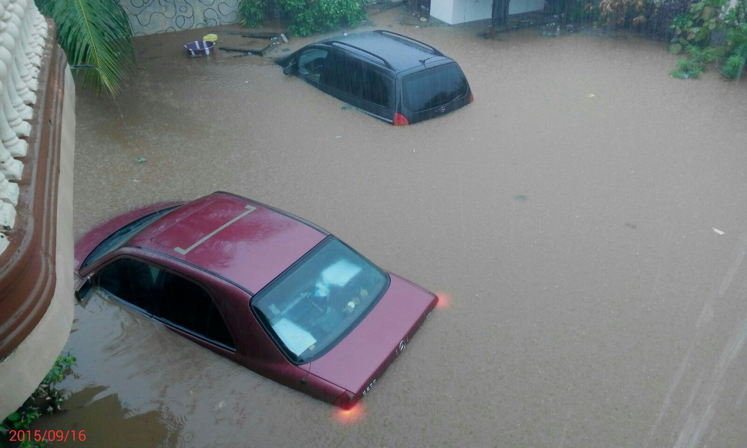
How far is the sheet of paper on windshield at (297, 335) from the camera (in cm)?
385.0
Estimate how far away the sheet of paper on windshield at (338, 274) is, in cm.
431.6
